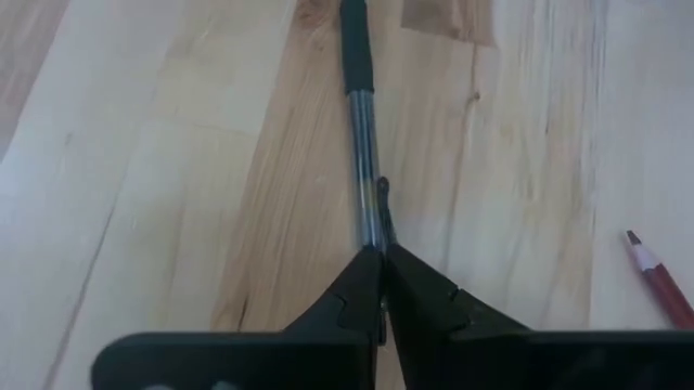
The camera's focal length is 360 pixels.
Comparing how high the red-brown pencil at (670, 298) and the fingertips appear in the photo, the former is lower.
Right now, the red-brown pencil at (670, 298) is 11.3 centimeters from the gripper tips.
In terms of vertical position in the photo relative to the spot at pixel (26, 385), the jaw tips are further up.
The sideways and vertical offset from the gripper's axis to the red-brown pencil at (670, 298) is 10.9 centimeters right and 2.6 centimeters down.
